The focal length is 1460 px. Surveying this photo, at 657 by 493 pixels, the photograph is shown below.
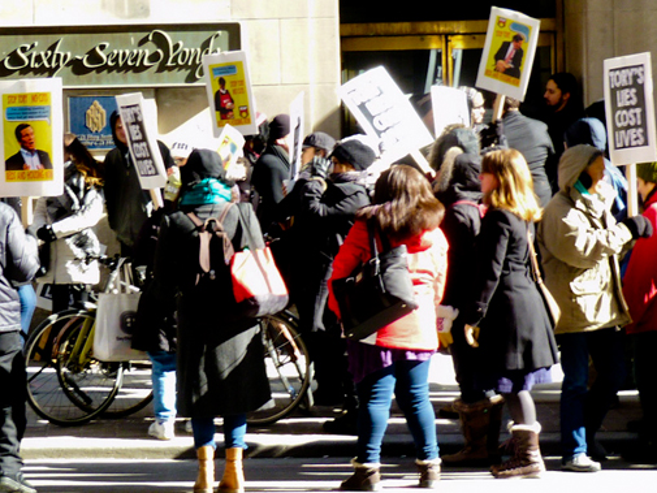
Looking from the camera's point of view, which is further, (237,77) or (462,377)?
(237,77)

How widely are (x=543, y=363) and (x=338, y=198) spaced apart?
178 centimetres

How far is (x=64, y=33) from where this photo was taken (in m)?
13.9

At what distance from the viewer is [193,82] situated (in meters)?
13.9

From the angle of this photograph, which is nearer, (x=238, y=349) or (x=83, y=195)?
(x=238, y=349)

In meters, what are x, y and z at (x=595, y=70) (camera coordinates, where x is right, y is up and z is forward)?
(2.56, 1.69, 14.14)

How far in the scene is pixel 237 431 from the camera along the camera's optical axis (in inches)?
298

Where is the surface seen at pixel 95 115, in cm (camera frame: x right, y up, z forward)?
(-223, 126, 1391)

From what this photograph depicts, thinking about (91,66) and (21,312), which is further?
(91,66)

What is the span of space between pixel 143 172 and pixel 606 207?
3.06 metres

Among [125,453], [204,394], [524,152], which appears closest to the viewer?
[204,394]

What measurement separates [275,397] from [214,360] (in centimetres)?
226

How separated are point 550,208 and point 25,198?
10.4 ft

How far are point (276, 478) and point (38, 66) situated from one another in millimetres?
6904

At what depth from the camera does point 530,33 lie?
410 inches

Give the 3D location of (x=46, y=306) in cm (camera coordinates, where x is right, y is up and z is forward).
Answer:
(-212, -45, 1092)

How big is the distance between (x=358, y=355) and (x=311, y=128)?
22.1 ft

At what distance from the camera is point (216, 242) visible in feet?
24.6

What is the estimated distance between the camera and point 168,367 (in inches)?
348

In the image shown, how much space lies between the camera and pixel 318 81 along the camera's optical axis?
14164mm

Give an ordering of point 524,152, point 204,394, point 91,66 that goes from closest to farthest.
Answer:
point 204,394, point 524,152, point 91,66

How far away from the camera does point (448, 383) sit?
10998 mm

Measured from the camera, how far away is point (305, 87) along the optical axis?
1408 cm
